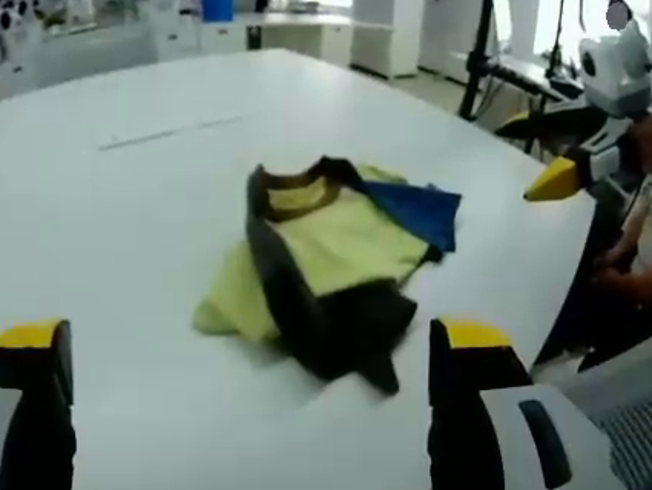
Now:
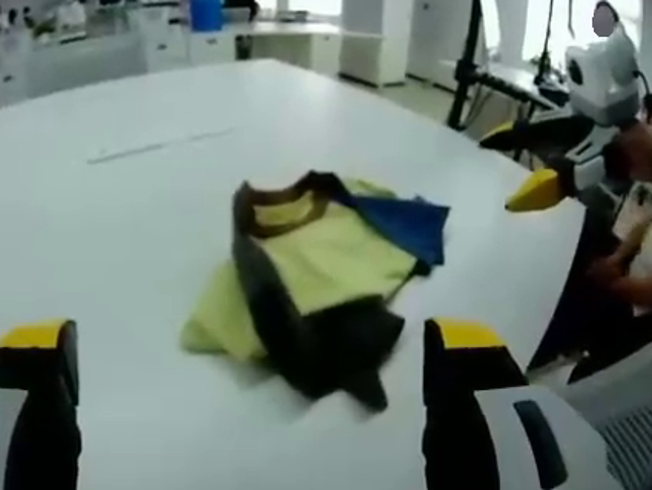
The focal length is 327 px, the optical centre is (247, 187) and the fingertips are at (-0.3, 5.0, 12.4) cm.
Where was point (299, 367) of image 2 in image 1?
[312, 349]
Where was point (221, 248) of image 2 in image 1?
[235, 230]
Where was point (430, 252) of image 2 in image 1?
[442, 239]
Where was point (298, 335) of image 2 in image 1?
[312, 316]
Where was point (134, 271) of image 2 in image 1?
[146, 255]
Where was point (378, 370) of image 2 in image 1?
[390, 354]
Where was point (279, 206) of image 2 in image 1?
[292, 191]
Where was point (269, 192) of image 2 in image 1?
[282, 177]
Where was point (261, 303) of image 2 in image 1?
[275, 285]
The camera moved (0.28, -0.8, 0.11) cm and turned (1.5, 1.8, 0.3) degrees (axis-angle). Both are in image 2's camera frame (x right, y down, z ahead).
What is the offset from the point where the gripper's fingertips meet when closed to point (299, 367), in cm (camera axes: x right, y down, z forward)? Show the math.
Same point in image 1: (312, 349)
Lens distortion: too large to triangulate
Estimated depth ≈ 18.4 cm
Right of the camera ≈ 3.3 cm
Down from the camera ≈ 11.5 cm
Offset = (right, down, depth) - fingertips = (3.3, 11.5, 18.4) - (-0.3, 5.0, 12.4) = (3.6, 6.5, 6.0) cm
Between the fingers? no
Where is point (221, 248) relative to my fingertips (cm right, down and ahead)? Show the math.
Same point in image 1: (235, 230)
Lens distortion: small
With the camera's turn undone = (235, 230) rotated by (-1.5, -1.8, -0.3) degrees = (225, 239)
Disparity in y = 239 - 248 = -9 px, too small to triangulate
Estimated depth ≈ 32.9 cm
Right of the camera = (x - centre x) * depth / focal length = (221 - 247) * 32.9 / 327 = -2.6 cm
Down from the camera = (y - centre y) * depth / focal length = (248 - 187) * 32.9 / 327 = 6.1 cm
Offset = (right, down, depth) - fingertips = (-2.6, 6.1, 32.9) - (-0.3, 5.0, 12.4) = (-2.3, 1.1, 20.5) cm
Between the fingers? no
